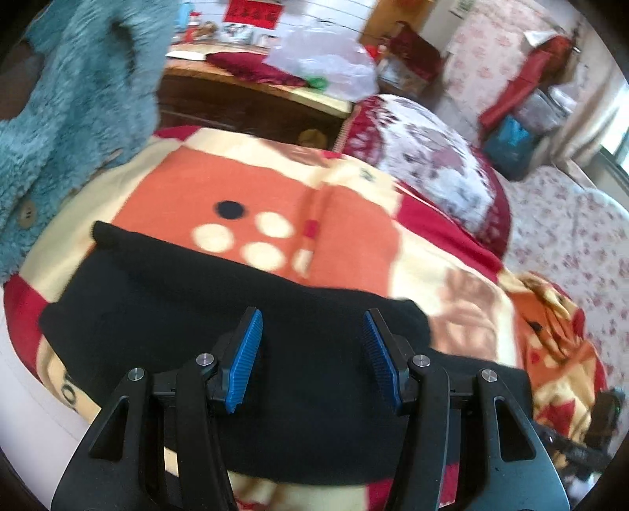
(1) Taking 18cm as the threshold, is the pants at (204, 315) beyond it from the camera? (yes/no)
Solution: No
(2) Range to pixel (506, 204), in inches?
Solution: 19.6in
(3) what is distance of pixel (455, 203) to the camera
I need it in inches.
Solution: 18.3in
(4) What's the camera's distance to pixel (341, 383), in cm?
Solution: 13.8cm
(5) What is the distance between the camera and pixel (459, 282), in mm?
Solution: 295mm
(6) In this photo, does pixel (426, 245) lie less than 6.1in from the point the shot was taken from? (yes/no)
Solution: No
